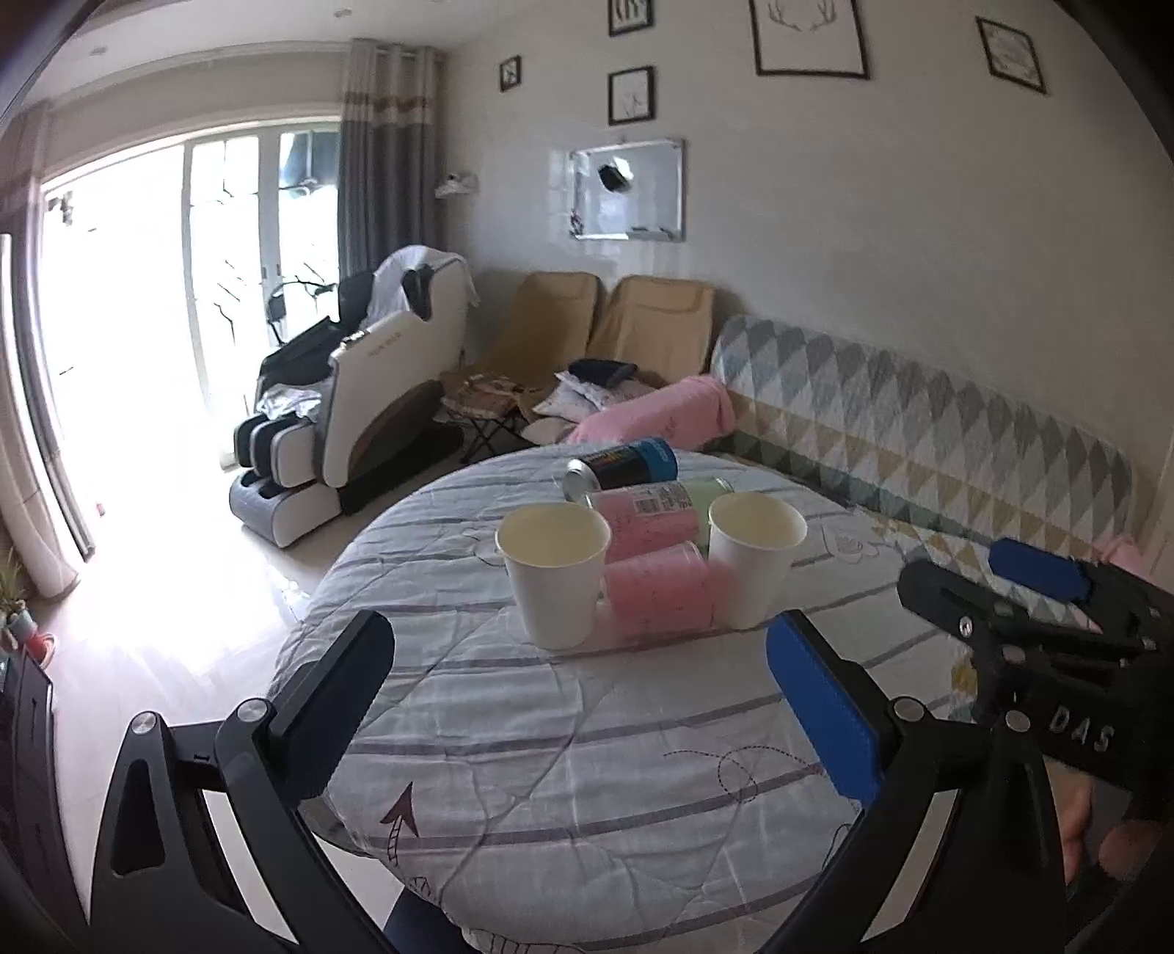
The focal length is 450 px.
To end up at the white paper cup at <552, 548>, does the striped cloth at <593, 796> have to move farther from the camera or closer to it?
farther

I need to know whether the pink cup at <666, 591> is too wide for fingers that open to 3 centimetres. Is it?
yes

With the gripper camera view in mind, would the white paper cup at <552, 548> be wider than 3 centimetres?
yes

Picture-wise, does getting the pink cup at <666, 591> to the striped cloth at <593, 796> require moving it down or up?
down

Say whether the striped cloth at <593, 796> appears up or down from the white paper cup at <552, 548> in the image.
down

